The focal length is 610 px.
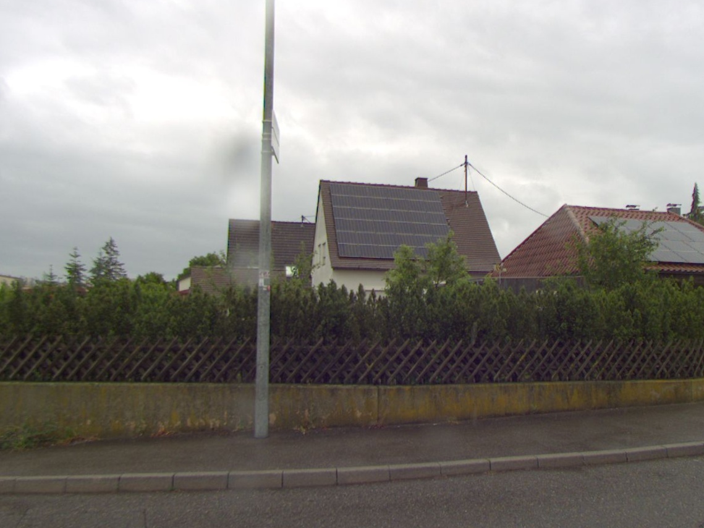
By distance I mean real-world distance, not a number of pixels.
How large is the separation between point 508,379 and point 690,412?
243 cm

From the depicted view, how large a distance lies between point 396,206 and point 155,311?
25860mm

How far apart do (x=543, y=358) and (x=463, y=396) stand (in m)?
1.42

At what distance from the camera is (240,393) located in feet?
25.6

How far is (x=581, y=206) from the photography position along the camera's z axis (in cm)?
2199

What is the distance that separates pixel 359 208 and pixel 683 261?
1789 cm

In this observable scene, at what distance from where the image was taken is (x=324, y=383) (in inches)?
306

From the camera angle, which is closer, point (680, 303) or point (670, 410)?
point (670, 410)

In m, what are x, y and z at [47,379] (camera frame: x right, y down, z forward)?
(-3.92, 1.44, 8.11)

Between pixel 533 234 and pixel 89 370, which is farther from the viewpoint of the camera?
pixel 533 234

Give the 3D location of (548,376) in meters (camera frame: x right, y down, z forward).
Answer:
(2.89, 1.58, 8.80)

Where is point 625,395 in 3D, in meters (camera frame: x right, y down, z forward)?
(3.96, 1.82, 8.59)

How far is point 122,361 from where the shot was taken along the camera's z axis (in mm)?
7940

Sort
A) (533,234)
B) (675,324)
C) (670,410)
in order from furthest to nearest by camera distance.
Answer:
(533,234) > (675,324) > (670,410)

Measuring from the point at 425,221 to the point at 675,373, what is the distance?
2424 centimetres

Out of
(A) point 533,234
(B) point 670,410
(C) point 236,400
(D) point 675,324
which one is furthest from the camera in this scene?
(A) point 533,234

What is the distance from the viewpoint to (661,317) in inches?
352

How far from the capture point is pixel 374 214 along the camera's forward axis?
32.9m

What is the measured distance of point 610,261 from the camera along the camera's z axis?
45.2 ft

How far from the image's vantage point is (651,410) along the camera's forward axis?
8417mm

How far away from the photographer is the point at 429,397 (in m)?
7.82

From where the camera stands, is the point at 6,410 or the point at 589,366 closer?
the point at 6,410

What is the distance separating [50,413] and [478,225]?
28.6m
